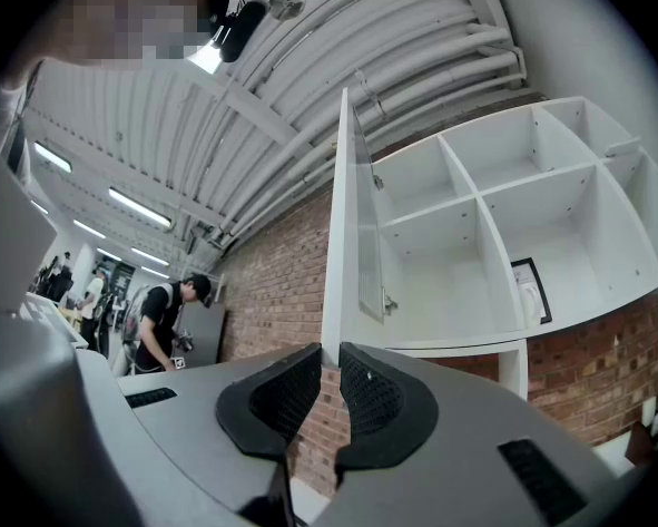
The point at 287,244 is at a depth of 1450 mm.
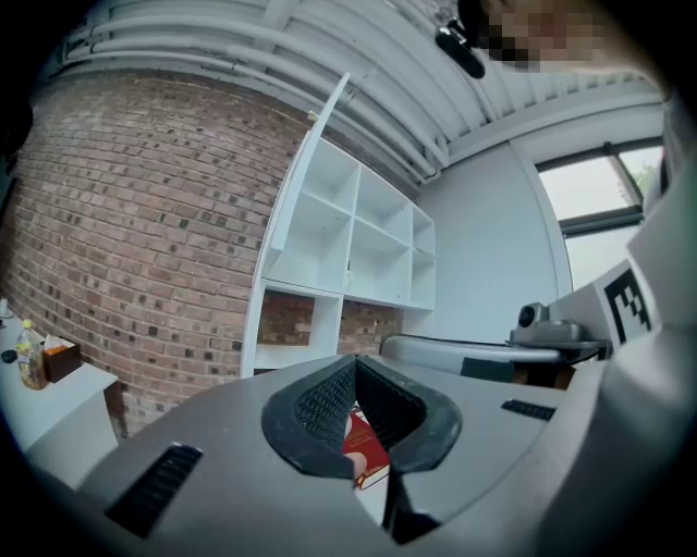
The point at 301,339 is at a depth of 767 mm.
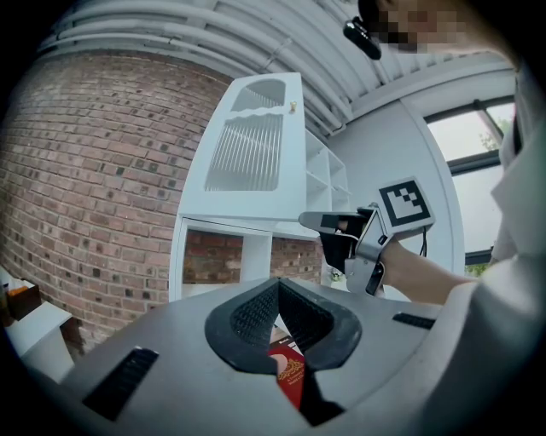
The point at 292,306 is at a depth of 85 mm.
